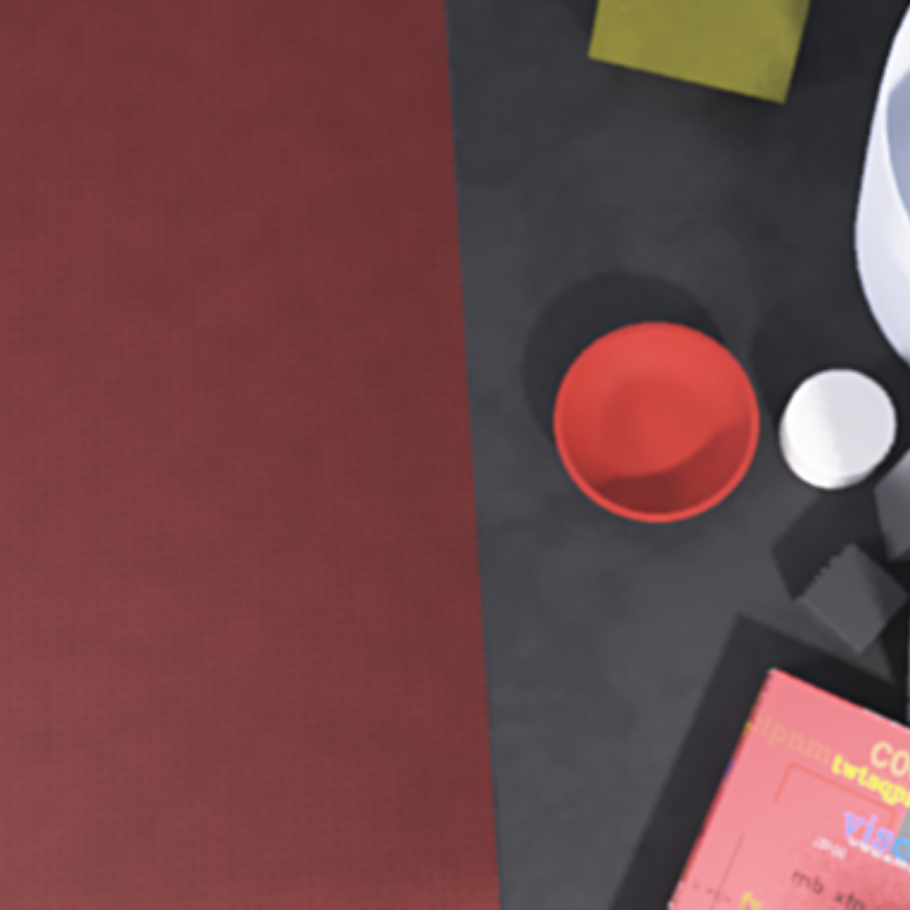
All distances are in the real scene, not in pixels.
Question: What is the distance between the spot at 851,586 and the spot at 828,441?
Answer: About 0.064 metres.

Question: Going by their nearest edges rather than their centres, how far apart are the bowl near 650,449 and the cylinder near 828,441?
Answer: About 0.012 metres.

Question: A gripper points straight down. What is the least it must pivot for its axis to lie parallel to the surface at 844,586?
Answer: About 90 degrees.

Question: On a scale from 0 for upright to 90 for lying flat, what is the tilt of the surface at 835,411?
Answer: About 90 degrees.

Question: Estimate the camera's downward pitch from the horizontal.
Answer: About 77 degrees.

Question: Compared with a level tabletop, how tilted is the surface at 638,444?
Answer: About 0 degrees.

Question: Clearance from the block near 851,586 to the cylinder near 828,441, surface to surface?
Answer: About 0.028 metres.

